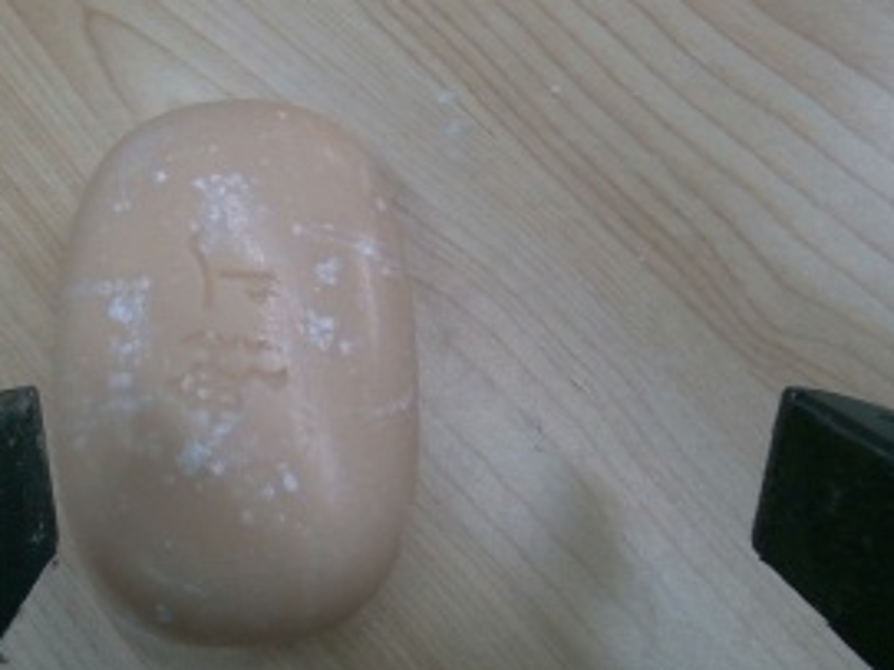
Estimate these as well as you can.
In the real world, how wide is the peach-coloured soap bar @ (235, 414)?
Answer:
approx. 2 inches
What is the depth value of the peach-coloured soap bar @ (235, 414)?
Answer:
approx. 4 inches
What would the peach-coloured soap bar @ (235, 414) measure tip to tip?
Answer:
approx. 3 inches
